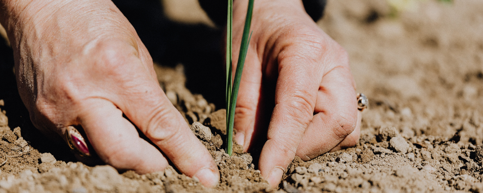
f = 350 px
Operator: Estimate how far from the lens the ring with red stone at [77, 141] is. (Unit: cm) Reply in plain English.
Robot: Roughly 20.9 centimeters from the viewpoint.
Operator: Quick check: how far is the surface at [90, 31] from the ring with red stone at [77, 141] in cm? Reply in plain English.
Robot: Just about 6.8 centimeters.
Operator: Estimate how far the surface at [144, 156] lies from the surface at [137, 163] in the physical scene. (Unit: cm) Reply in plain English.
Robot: 0.6 centimeters
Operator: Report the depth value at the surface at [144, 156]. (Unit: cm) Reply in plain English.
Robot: Roughly 20.5 centimeters.
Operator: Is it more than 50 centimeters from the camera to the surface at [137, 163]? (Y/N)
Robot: N
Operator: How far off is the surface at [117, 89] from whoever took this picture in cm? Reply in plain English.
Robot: I'd estimate 20.6 centimeters.
